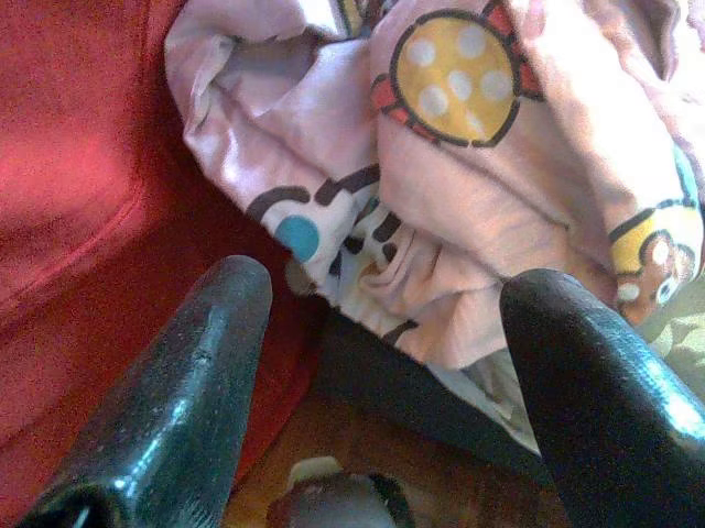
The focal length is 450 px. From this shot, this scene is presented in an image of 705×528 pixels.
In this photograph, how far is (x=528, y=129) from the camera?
0.705 ft

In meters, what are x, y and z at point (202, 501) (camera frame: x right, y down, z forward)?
(-0.022, 0.034, 0.063)

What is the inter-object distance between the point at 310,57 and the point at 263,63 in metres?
0.03

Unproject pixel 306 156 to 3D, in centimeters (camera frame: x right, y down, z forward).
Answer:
(-2.6, -5.8, 24.5)

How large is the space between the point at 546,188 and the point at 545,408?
0.529ft

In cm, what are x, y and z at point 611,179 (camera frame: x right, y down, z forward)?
(11.4, -3.6, 19.4)

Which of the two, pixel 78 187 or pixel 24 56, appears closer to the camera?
pixel 24 56

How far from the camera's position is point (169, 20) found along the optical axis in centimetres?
22.9

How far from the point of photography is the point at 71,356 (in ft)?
0.80

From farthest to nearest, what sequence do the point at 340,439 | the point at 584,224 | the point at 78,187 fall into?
the point at 340,439, the point at 584,224, the point at 78,187

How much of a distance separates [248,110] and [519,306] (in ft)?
0.67

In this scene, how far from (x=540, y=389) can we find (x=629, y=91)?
0.606 ft

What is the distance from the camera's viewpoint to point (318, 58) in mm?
245

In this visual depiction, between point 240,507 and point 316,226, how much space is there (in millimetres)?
454

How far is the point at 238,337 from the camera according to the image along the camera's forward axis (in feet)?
0.24

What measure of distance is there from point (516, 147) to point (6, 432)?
0.30 metres

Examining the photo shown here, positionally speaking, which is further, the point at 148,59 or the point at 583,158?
the point at 148,59

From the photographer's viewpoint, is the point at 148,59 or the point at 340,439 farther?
the point at 340,439

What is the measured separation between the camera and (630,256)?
0.20 meters

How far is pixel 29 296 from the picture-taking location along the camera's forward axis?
0.627 feet

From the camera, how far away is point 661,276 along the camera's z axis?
0.649ft

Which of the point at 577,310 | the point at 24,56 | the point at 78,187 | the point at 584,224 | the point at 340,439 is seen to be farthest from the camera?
the point at 340,439

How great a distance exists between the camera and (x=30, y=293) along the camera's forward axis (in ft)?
0.63
